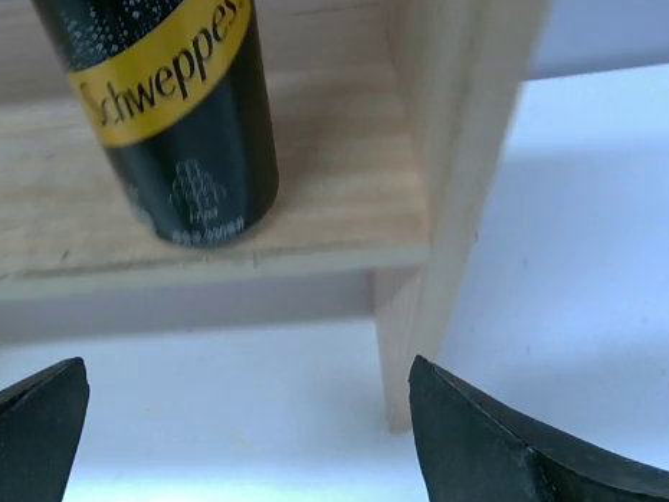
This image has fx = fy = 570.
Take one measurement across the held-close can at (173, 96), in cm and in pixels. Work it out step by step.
True size ≈ 5.3 cm
Opposite edges: (85, 109), (264, 83)
Size in the image = √((264 - 85)² + (109 - 83)²) = 181 px
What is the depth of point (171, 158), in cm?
16.6
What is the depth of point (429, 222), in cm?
20.3
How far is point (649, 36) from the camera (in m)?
0.51
